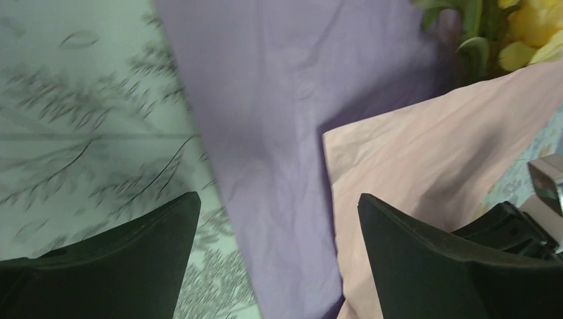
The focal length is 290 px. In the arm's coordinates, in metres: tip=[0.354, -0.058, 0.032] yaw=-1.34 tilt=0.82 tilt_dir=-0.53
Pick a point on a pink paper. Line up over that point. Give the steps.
Pink paper: at (425, 155)
Where the gripper would land: (251, 181)
Offset right in the picture ≈ 0.186 m
Offset up in the picture ≈ -0.014 m, after correcting for the viewing angle (in raw pixels, the point is above the landing spot)
Picture right, in the arm's axes = (cos(yaw), sin(yaw)) = (cos(-1.34), sin(-1.34)) = (0.229, -0.973)
Picture up, in the arm's axes = (-sin(yaw), cos(yaw)) = (0.973, 0.229)
Move = offset right × picture right + offset up × picture up = 0.186 × (0.229, -0.973) + (-0.014) × (0.973, 0.229) = (0.029, -0.184) m
Goal = tip + move = (0.354, -0.058) + (0.029, -0.184) = (0.383, -0.242) m
Distance to move = √(0.029² + (-0.184)²) = 0.186 m
Lined up to begin with (within 0.02 m)? 0.186 ≥ 0.02, so no
